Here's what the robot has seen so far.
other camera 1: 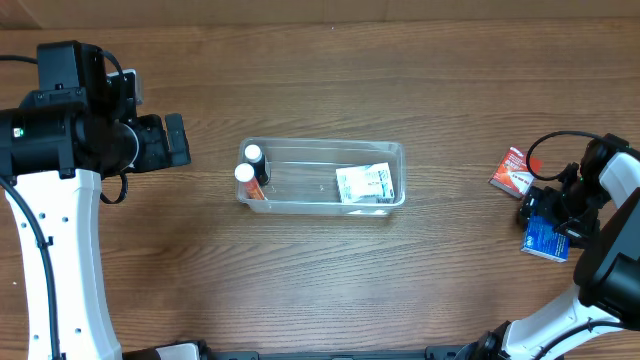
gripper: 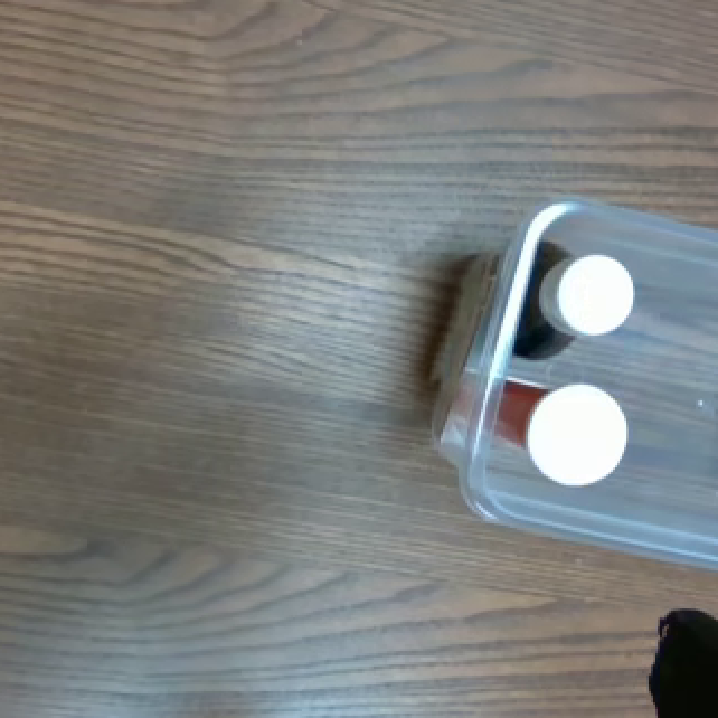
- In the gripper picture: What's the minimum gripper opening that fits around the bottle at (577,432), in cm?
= 3.3
